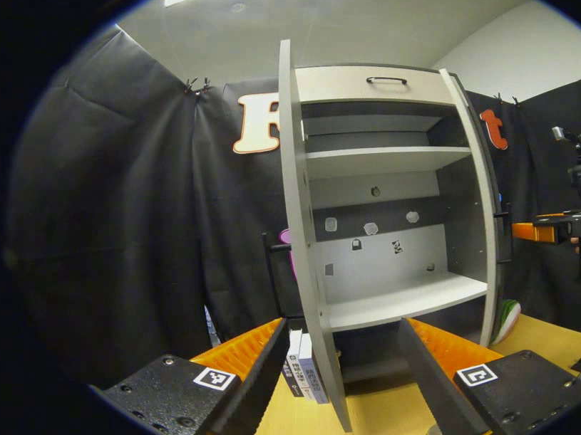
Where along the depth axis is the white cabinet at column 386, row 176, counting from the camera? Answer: Maybe 726 mm.
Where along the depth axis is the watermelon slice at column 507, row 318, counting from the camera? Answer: Maybe 413 mm.
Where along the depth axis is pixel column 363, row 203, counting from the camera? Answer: Maybe 727 mm.
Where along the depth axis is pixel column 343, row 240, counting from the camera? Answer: Maybe 726 mm.
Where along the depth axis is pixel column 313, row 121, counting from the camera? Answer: Maybe 621 mm.
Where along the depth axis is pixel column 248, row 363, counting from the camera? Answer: Maybe 93 mm.
